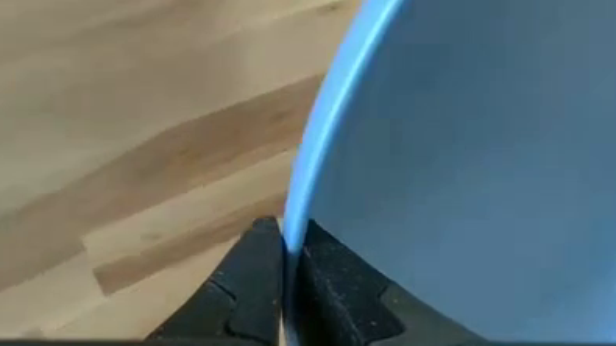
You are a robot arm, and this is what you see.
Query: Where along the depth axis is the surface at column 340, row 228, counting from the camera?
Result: 12.3 centimeters.
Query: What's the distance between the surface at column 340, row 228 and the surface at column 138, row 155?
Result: 21.1 centimeters.
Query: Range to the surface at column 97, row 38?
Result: 27.3 centimeters.
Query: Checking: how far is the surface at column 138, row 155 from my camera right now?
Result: 30.0 centimeters.
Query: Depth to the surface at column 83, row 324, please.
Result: 30.4 centimeters.
